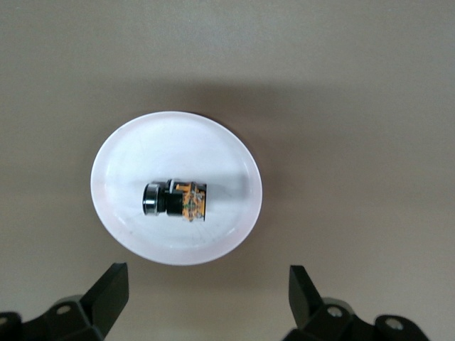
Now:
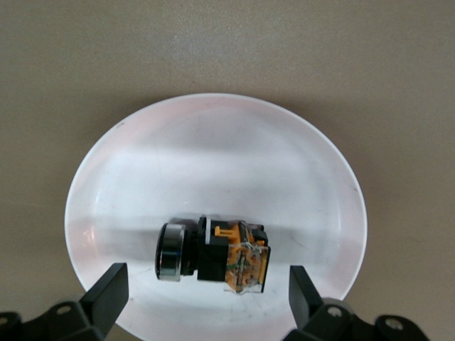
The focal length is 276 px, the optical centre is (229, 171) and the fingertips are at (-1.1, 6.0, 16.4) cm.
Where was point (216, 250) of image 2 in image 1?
[176, 197]
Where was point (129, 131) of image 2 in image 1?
[124, 132]
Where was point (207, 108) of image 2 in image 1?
[169, 119]
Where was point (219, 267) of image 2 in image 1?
[178, 207]
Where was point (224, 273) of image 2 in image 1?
[181, 210]
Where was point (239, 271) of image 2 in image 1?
[190, 208]
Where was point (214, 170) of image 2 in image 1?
[175, 152]
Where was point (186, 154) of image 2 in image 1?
[158, 144]
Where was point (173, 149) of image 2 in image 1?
[150, 141]
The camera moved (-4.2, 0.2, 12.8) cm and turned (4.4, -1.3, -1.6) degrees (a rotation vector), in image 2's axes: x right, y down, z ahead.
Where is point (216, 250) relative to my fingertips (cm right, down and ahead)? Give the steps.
Match in image 1: (176, 197)
Lens distortion: small
Without the rotation = (176, 197) rotated by (-4.4, 1.3, 1.6) degrees = (181, 217)
Parallax in x = 181 - 216 = -35 px
Pixels from centre = 181 - 229 = -48 px
Depth = (focal length · move right - pixels from centre · move ahead) / parallax = (276 · (-4.2) - (-48) · 12.8) / (-35) = (-1159.2 - (-614.4)) / (-35) = -544.8 / (-35) = 15.6 cm
Right of the camera = (x - centre x) · depth / focal length = (216 - 229) · 15.6 / 276 = -0.7 cm
Down from the camera = (y - centre y) · depth / focal length = (250 - 171) · 15.6 / 276 = 4.5 cm
Offset = (right, down, depth) - fingertips = (-0.7, 4.5, 15.6) - (-1.1, 6.0, 16.4) = (0.4, -1.5, -0.8) cm
Is that point where the fingertips would close? maybe
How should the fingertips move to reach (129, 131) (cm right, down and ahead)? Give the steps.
Match in image 1: (124, 132)
Lens distortion: small
Without the rotation = (124, 132) rotated by (-4.4, 1.3, 1.6) degrees = (133, 151)
Parallax in y = 151 - 131 = 20 px
Pixels from centre = 151 - 171 = -20 px
Depth = (focal length · move down - pixels from centre · move ahead) / parallax = (276 · 0.2 - (-20) · 12.8) / 20 = (55.2 - (-256)) / 20 = 311.2 / 20 = 15.6 cm
Right of the camera = (x - centre x) · depth / focal length = (129 - 229) · 15.6 / 276 = -5.7 cm
Down from the camera = (y - centre y) · depth / focal length = (131 - 171) · 15.6 / 276 = -2.3 cm
Offset = (right, down, depth) - fingertips = (-5.7, -2.3, 15.6) - (-1.1, 6.0, 16.4) = (-4.6, -8.3, -0.8) cm
Is that point where the fingertips would close? no
